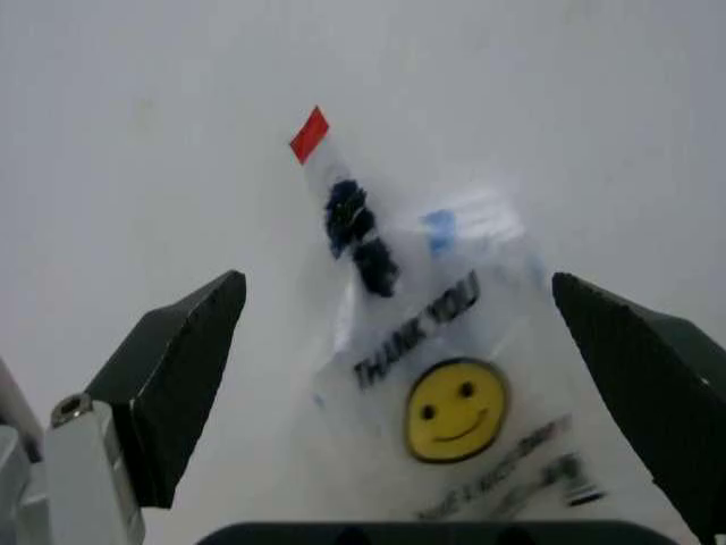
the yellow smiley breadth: 0.110m.
